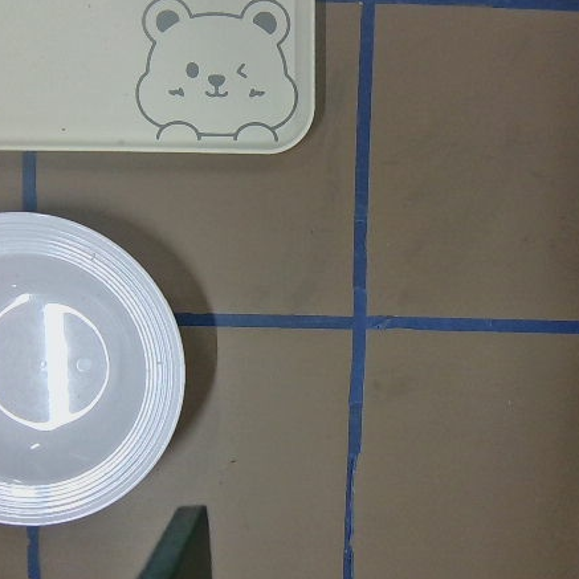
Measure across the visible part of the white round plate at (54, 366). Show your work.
Actual span: about 22.2 cm
Edges: (52, 217), (52, 522)
Span in the image = 522 - 217 = 305 px
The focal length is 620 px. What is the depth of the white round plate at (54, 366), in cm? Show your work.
Distance from the camera = focal length * actual span / span in the image = 620 * 22.2 / 305 = 45.1 cm
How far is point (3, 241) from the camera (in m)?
0.427
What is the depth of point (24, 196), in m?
0.453
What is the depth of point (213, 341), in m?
0.467
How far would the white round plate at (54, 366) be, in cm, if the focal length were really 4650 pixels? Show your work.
Distance from the camera = focal length * actual span / span in the image = 4650 * 22.2 / 305 = 338.5 cm
